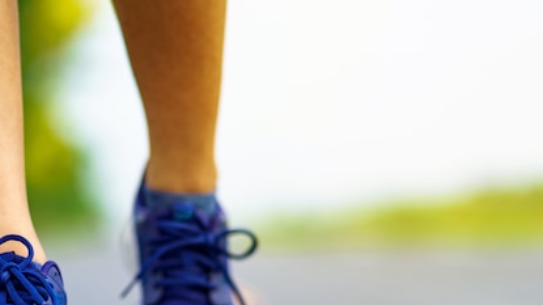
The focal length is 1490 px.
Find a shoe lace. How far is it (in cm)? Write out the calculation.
Pixel: (194, 258)
Opposite edges: (151, 254), (249, 255)
Span in pixels = √((249 - 151)² + (255 - 254)²) = 98 px
Real span ≈ 8.0 cm
Distance = focal length × real span / span in pixels = 1490 × 8.0 / 98 = 121.6 cm
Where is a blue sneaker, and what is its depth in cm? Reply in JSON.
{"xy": [189, 295], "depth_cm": 120.9}
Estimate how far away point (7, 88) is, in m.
1.08
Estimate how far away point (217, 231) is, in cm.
123.7
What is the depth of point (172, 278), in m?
1.22
